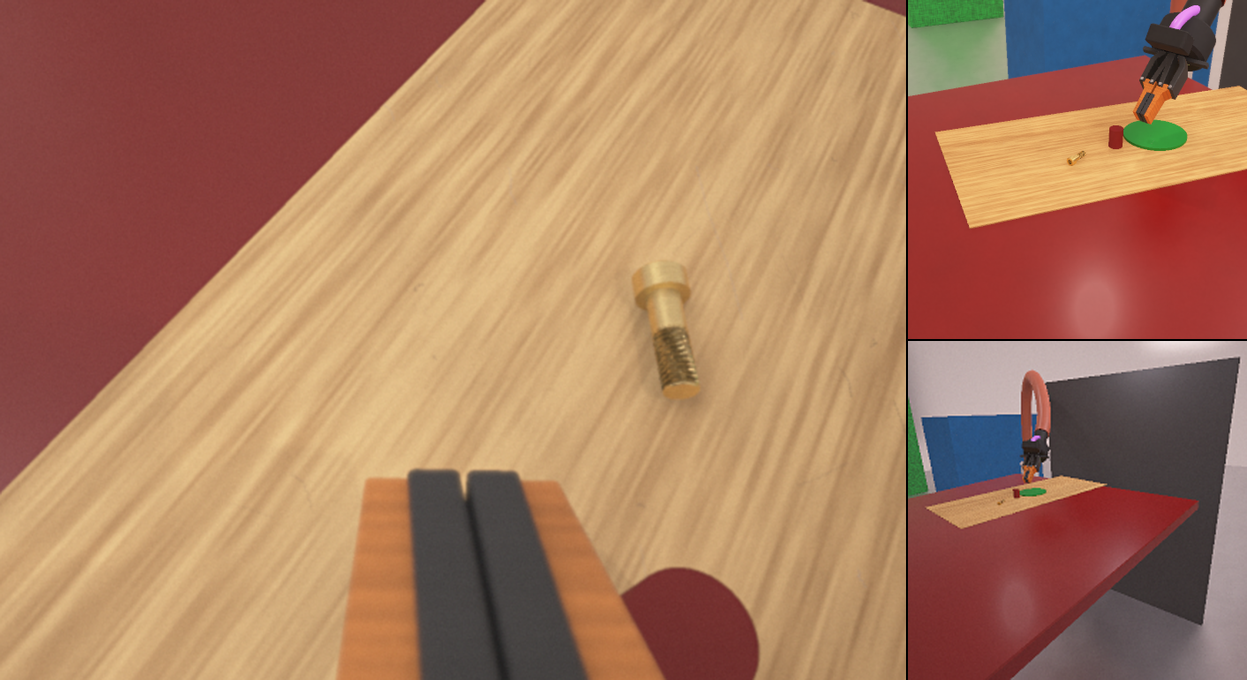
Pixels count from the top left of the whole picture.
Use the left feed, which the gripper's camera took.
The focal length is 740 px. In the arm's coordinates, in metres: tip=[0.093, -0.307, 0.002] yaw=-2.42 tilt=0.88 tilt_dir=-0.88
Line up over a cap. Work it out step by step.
Cap: at (695, 627)
Spot straight below the gripper: (414, 644)
Error right in the image ≈ 0.040 m
Error up in the image ≈ -0.001 m
Image right, in the arm's axes = (cos(yaw), sin(yaw)) = (cos(-2.42), sin(-2.42)) = (-0.751, -0.661)
Image up, in the arm's axes = (-sin(yaw), cos(yaw)) = (0.661, -0.751)
Move = error right * image right + error up * image up = 0.040 * (-0.751, -0.661) + (-0.001) * (0.661, -0.751) = (-0.031, -0.026) m
Goal = tip + move = (0.093, -0.307) + (-0.031, -0.026) = (0.062, -0.333) m
Length of the move = sqrt((-0.031)^2 + (-0.026)^2) = 0.040 m
Lined up before the move (within 0.02 m)? 0.040 >= 0.02, so no
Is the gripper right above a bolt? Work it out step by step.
Bolt: at (668, 324)
Spot straight below the gripper: (414, 644)
Error right in the image ≈ 0.056 m
Error up in the image ≈ 0.067 m
Image right, in the arm's axes = (cos(yaw), sin(yaw)) = (cos(-2.42), sin(-2.42)) = (-0.751, -0.661)
Image up, in the arm's axes = (-sin(yaw), cos(yaw)) = (0.661, -0.751)
Move = error right * image right + error up * image up = 0.056 * (-0.751, -0.661) + 0.067 * (0.661, -0.751) = (0.002, -0.087) m
Goal = tip + move = (0.093, -0.307) + (0.002, -0.087) = (0.095, -0.394) m
Length of the move = sqrt(0.002^2 + (-0.087)^2) = 0.087 m
Lined up (within 0.02 m)? 0.087 >= 0.02, so no
